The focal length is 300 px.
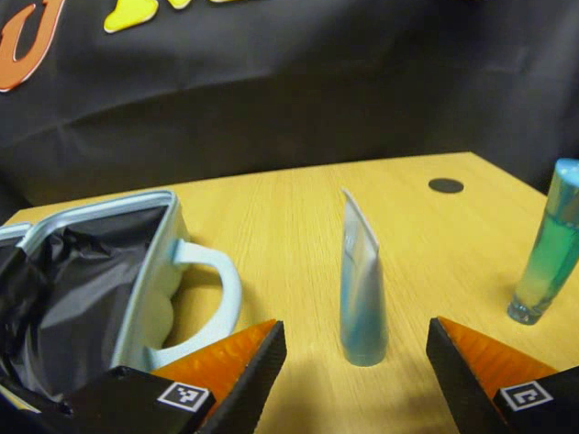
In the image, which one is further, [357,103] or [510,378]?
[357,103]

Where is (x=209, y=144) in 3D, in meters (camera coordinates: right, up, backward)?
(-0.140, 0.134, -0.467)

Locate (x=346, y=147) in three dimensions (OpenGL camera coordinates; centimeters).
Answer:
(9.3, 13.4, -47.1)

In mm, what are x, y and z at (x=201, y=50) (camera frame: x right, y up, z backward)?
(-154, 278, -364)

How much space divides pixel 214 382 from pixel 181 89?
453 millimetres

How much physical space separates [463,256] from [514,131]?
1.334 ft

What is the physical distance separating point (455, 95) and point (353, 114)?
187 millimetres

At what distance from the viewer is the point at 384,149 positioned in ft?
1.546

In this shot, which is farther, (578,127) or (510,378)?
(578,127)

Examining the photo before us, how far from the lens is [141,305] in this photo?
0.543ft

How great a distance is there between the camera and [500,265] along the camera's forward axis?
0.714 feet

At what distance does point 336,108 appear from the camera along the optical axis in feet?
1.404

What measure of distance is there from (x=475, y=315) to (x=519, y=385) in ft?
0.494

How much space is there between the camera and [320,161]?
0.489 meters

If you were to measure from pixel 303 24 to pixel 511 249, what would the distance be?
1.432 feet

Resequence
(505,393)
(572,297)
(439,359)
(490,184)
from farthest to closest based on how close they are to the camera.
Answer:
(490,184) → (572,297) → (439,359) → (505,393)

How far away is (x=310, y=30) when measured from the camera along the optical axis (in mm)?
348

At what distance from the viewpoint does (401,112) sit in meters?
0.427

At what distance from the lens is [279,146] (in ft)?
1.548

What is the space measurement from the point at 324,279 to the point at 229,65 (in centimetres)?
36.8

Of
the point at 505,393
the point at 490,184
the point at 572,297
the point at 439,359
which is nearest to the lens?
the point at 505,393

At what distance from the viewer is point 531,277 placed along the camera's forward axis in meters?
0.137
